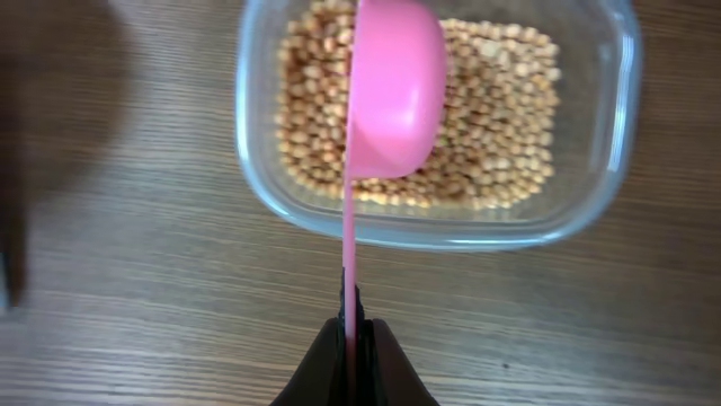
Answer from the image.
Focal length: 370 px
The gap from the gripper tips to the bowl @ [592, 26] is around 15.6 cm.
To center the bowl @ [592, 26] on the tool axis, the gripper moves 9.7 cm right and 7.5 cm up.
